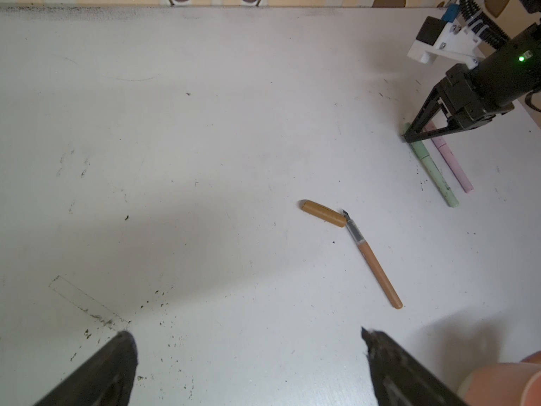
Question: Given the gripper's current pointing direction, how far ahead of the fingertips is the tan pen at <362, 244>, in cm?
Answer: 18.4 centimetres

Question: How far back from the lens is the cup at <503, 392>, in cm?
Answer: 20.6 centimetres

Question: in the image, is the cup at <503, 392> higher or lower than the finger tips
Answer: lower

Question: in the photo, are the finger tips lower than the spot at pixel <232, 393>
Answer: no

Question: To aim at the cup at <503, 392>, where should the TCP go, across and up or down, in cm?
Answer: right by 22.1 centimetres, down by 13.8 centimetres

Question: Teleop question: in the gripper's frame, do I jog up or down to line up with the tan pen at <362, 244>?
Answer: down

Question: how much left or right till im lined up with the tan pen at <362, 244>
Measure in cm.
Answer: right by 14.1 centimetres

